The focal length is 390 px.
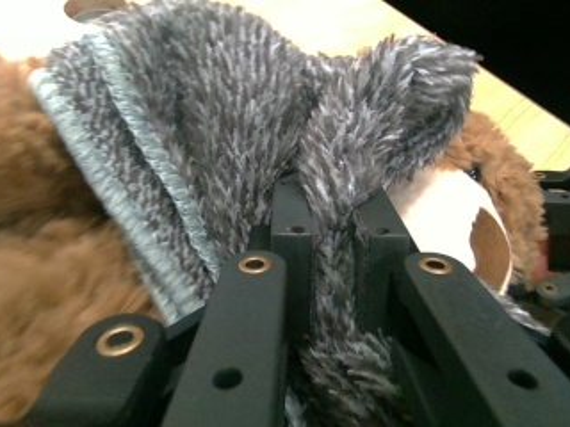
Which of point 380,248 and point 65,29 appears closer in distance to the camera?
point 380,248

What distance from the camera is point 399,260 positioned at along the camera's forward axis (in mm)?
84

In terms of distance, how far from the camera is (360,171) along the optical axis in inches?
3.85

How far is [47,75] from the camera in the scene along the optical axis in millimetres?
89

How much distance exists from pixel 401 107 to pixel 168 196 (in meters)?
0.065

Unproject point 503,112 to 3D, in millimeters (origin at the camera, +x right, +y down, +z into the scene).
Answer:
(188, -87, 324)

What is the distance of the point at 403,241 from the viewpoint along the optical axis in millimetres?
83

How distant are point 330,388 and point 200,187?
58 mm

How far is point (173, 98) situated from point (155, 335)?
0.063m

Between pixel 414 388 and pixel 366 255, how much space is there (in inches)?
1.10

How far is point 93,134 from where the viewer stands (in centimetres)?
9.1

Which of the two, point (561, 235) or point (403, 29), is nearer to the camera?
point (561, 235)

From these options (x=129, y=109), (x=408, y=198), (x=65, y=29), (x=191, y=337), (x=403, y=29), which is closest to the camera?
(x=191, y=337)

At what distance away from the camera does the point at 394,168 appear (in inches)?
4.23

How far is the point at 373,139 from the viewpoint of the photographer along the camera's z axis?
0.326 feet

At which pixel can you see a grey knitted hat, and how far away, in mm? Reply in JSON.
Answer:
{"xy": [278, 132], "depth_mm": 104}

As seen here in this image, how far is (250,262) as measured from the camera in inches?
3.09

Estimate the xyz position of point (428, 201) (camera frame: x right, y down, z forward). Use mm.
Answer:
(46, -4, 122)

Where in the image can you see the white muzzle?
(446, 212)
